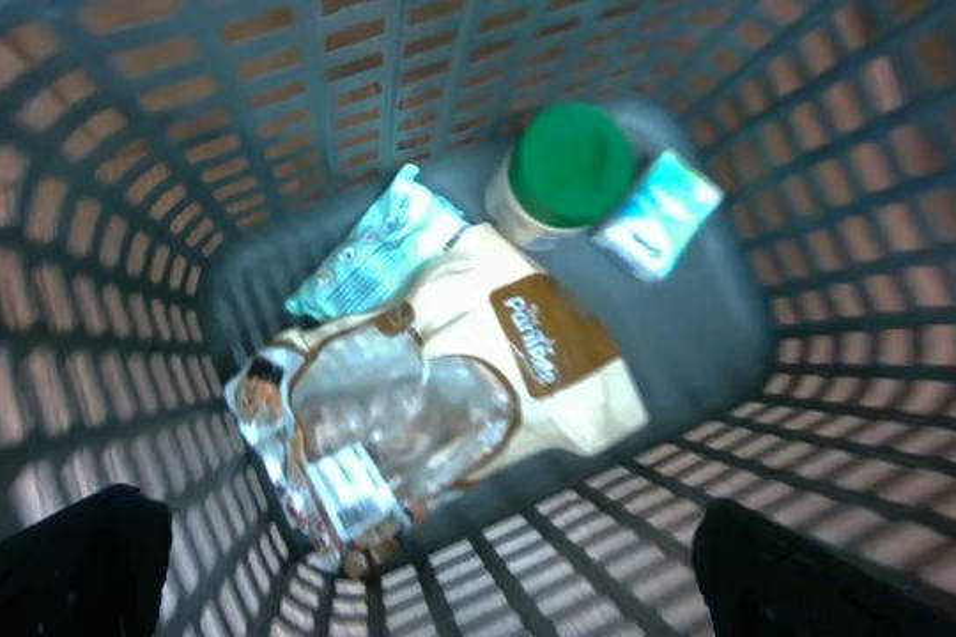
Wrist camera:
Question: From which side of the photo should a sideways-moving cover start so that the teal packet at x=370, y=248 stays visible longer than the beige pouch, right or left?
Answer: right

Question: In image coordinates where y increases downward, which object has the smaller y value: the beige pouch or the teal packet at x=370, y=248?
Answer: the teal packet

